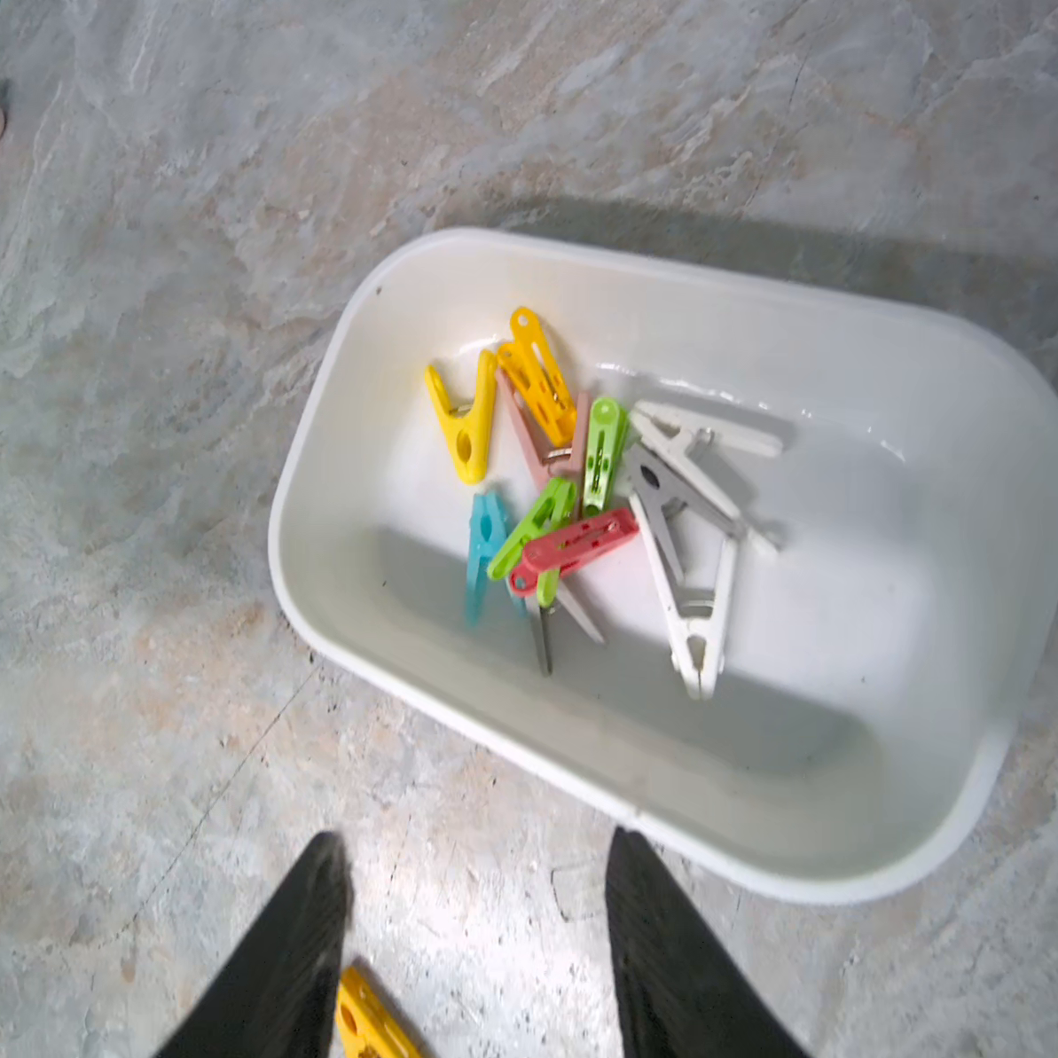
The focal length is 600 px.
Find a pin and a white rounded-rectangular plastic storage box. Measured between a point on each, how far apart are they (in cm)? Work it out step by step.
Pin: pixel (528, 360), depth ≈ 26.3 cm
White rounded-rectangular plastic storage box: pixel (817, 781), depth ≈ 21.6 cm
Gap in the image plane ≈ 18.3 cm
Depth gap = 26.3 - 21.6 = 4.7 cm
Straight-line distance = sqrt(gap in the image plane^2 + depth gap^2) = sqrt(18.3^2 + 4.7^2) = 18.9 cm
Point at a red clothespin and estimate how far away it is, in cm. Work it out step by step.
Position in the image: (568, 548)
Edge pixels: (509, 580), (632, 512)
Span in pixels = sqrt((632 - 509)^2 + (580 - 512)^2) = 141 px
Actual span ≈ 5.8 cm
Distance = focal length * actual span / span in pixels = 600 * 5.8 / 141 = 24.7 cm
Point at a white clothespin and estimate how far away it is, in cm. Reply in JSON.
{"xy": [693, 633], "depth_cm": 23.3}
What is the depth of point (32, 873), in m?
0.337
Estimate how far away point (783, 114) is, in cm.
26.5
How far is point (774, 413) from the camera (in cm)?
24.3
